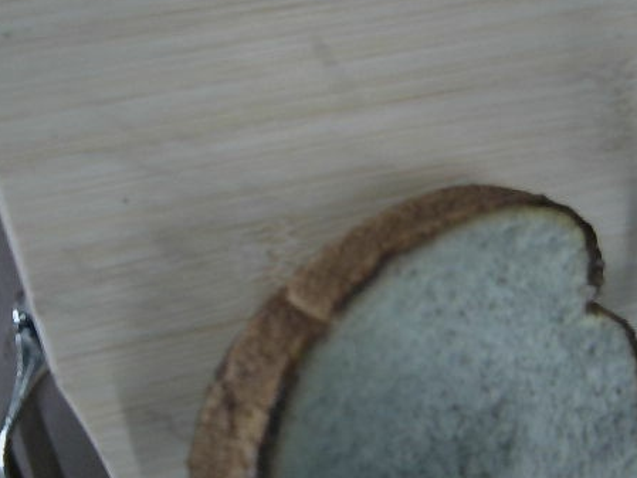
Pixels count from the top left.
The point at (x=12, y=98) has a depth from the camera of eleven centimetres.
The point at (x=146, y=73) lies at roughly eleven centimetres from the camera.
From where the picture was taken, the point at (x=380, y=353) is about twelve centimetres away.
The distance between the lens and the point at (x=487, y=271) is twelve centimetres.
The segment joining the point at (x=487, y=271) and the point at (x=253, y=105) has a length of five centimetres.
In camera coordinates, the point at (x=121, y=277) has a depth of twelve centimetres.
